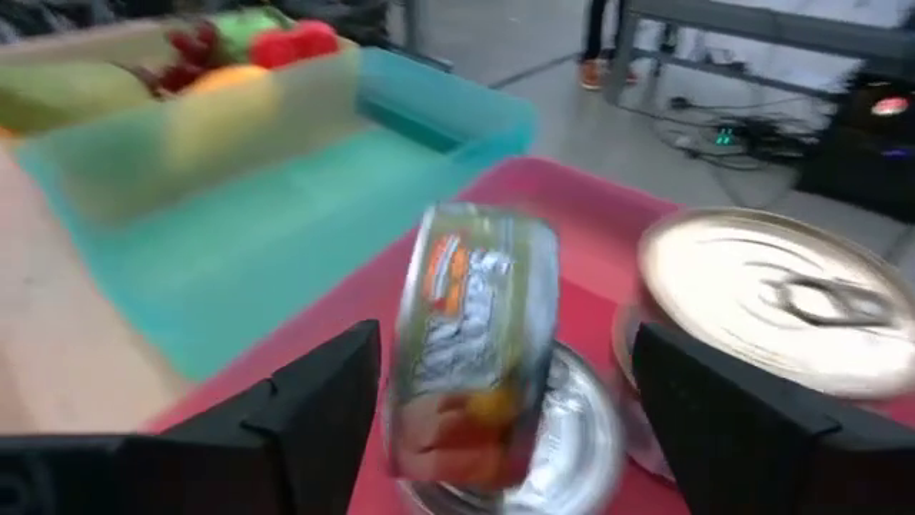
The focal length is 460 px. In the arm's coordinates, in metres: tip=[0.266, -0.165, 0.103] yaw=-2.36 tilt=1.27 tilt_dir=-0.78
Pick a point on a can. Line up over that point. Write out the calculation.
Can: at (472, 344)
Where the gripper would land: (504, 337)
Offset right in the image: about -0.008 m
Offset up in the image: about -0.004 m
Image right, in the arm's axes = (cos(yaw), sin(yaw)) = (cos(-2.36), sin(-2.36)) = (-0.710, -0.704)
Image up, in the arm's axes = (-sin(yaw), cos(yaw)) = (0.704, -0.710)
Move = offset right * image right + offset up * image up = -0.008 * (-0.710, -0.704) + (-0.004) * (0.704, -0.710) = (0.003, 0.008) m
Target = tip + move = (0.266, -0.165) + (0.003, 0.008) = (0.269, -0.157) m
Distance to move = sqrt(0.003^2 + 0.008^2) = 0.009 m
Lined up already (within 0.02 m)? 0.009 < 0.02, so yes
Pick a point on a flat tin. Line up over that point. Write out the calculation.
Flat tin: at (574, 444)
Where the gripper would land: (504, 337)
Offset right in the image: about 0.026 m
Offset up in the image: about 0.012 m (measured parallel to the ground, though from here the point appears below the landing spot)
Image right, in the arm's axes = (cos(yaw), sin(yaw)) = (cos(-2.36), sin(-2.36)) = (-0.710, -0.704)
Image up, in the arm's axes = (-sin(yaw), cos(yaw)) = (0.704, -0.710)
Move = offset right * image right + offset up * image up = 0.026 * (-0.710, -0.704) + 0.012 * (0.704, -0.710) = (-0.010, -0.027) m
Target = tip + move = (0.266, -0.165) + (-0.010, -0.027) = (0.256, -0.192) m
Distance to move = sqrt((-0.010)^2 + (-0.027)^2) = 0.029 m
Lined up already (within 0.02 m)? 0.029 >= 0.02, so no
